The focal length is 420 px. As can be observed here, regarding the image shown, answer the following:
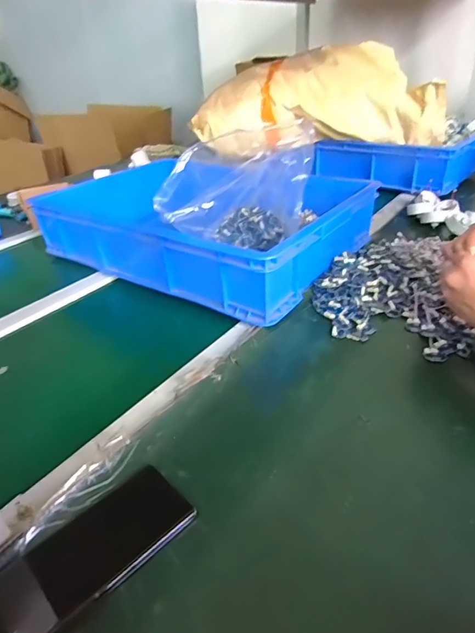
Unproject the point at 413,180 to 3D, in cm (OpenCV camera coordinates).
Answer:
(46.5, -35.8, 109.4)

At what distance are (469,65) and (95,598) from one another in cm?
172.9

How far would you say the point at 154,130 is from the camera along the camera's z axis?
7.653 ft

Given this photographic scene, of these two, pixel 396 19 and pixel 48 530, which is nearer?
pixel 48 530

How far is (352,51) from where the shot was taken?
3.785 feet

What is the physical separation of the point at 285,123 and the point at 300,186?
0.54m

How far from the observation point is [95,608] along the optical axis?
31.6 cm

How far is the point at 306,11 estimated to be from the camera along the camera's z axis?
1.68 m

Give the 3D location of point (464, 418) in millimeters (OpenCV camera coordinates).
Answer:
(263, 118, 480)

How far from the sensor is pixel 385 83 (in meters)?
1.11

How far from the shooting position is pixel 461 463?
430mm

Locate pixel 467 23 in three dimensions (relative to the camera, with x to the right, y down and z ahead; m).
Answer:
(0.724, -0.921, 1.307)

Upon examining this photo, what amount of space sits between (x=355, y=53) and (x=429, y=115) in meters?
0.28

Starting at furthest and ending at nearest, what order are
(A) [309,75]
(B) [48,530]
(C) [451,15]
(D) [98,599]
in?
(C) [451,15] → (A) [309,75] → (B) [48,530] → (D) [98,599]

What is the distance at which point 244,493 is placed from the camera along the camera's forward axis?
403 millimetres

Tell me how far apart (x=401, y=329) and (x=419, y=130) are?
31.16 inches

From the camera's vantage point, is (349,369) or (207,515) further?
(349,369)

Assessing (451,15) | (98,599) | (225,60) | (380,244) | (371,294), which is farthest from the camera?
(225,60)

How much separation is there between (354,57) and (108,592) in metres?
1.31

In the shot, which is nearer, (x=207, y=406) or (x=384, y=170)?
(x=207, y=406)

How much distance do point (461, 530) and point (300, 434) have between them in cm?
17.2

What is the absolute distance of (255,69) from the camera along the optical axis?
1.18 metres

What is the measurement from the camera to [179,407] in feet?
1.60
